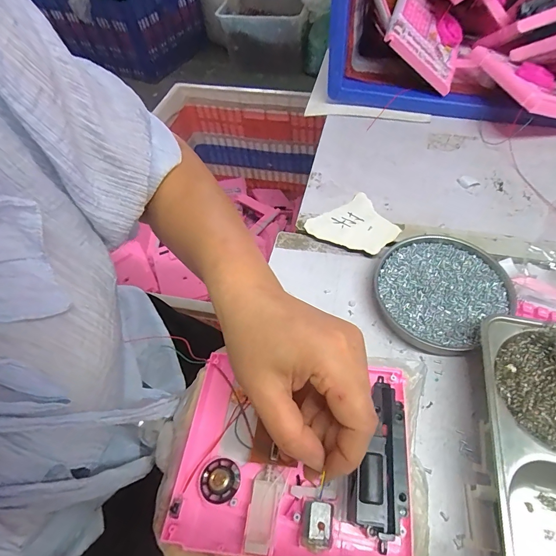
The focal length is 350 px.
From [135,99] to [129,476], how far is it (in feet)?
0.987

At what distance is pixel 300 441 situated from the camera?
0.636 feet

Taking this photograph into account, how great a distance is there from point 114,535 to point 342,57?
66.4 centimetres

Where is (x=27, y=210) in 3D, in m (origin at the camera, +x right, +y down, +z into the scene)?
(-0.141, -0.038, 0.210)

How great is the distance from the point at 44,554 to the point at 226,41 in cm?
237.5

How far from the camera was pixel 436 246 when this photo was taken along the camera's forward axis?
14.90 inches

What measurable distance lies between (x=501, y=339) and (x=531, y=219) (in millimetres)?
208

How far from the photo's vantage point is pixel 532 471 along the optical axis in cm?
23.8

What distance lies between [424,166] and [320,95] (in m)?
0.232

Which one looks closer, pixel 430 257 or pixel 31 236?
pixel 31 236

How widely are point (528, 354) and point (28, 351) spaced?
1.189 feet

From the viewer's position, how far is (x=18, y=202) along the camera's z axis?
204mm

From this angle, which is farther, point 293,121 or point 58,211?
point 293,121

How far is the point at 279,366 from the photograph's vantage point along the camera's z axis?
0.193 metres

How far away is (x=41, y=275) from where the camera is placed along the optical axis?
22.4 centimetres

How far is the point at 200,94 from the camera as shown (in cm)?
120.3

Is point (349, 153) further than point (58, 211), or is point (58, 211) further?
point (349, 153)

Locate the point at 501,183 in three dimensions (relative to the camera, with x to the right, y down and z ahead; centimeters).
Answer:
(30.1, -12.7, 44.1)

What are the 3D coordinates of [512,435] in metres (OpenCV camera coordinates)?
(0.175, 0.117, 0.242)

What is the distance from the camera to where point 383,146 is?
0.506 meters

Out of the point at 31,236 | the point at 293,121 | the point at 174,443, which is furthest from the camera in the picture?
the point at 293,121

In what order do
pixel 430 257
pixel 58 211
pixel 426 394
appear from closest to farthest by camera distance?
pixel 58 211, pixel 426 394, pixel 430 257

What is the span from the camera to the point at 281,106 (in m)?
1.134
